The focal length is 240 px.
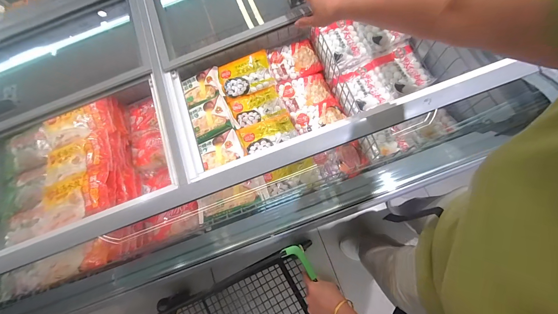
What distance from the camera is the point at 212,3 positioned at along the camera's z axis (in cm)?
85.2

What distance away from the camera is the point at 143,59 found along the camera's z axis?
60.9cm

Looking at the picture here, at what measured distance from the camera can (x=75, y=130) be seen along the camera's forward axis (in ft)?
3.001

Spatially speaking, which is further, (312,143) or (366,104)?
(366,104)

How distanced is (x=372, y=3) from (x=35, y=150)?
4.198ft

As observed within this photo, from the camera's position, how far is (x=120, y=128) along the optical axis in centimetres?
96.4

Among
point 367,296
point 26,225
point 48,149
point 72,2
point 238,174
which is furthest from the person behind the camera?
point 367,296

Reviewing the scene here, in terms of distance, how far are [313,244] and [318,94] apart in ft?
2.432

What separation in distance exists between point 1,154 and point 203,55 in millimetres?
1015

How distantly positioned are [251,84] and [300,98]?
211 mm

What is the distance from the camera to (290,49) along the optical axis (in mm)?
1033

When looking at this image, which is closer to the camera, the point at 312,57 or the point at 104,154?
the point at 104,154

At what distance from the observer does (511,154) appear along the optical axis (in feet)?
0.704

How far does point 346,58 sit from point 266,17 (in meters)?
0.344

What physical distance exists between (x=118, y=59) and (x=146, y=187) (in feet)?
1.597

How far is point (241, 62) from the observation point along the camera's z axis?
1.003m

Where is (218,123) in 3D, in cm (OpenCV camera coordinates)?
(-22.9, -12.7, 90.3)

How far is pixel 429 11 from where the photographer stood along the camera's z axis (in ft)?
1.100

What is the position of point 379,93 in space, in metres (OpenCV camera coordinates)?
(0.377, -0.239, 0.894)

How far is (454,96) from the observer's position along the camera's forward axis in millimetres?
479

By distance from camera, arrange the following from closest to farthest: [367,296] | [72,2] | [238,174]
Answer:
[238,174] → [72,2] → [367,296]

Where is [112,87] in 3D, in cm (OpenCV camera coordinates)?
(-43.0, -18.1, 61.5)

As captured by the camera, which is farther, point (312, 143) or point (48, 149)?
point (48, 149)
